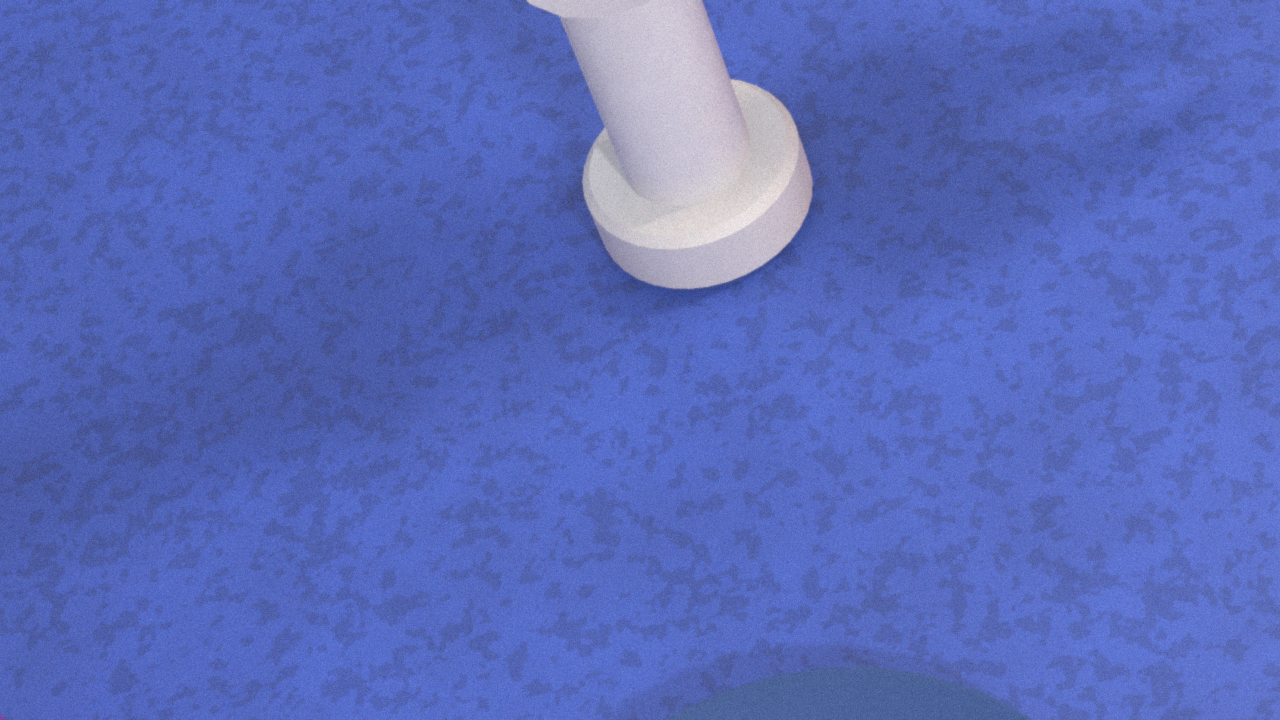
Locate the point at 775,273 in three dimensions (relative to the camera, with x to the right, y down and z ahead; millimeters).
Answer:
(57, -37, 1277)

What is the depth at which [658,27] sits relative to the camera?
1188mm

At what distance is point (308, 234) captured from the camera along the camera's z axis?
4.472 feet

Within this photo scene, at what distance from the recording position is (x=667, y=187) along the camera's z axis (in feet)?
4.130

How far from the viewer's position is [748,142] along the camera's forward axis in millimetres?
1275

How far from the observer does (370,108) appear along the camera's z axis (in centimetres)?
140.1

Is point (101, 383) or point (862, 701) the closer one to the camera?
point (862, 701)

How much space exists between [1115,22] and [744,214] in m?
0.193

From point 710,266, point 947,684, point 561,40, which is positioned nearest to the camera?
point 947,684

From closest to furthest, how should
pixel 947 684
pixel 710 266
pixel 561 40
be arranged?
1. pixel 947 684
2. pixel 710 266
3. pixel 561 40

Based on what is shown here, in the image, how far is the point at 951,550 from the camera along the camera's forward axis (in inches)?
46.07

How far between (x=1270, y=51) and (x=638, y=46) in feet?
0.926

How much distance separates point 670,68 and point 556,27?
206mm

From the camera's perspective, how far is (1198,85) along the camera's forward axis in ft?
4.194

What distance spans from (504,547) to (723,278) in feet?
0.493

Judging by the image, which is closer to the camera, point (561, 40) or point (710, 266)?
point (710, 266)

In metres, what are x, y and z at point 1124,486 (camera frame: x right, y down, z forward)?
(0.187, 0.049, 1.167)

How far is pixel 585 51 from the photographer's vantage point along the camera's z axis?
1.203 metres

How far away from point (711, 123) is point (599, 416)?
5.13 inches

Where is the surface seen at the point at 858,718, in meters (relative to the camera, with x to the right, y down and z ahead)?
(0.081, 0.133, 1.116)

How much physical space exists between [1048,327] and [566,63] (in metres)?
0.285

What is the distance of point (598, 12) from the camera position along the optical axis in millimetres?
1157
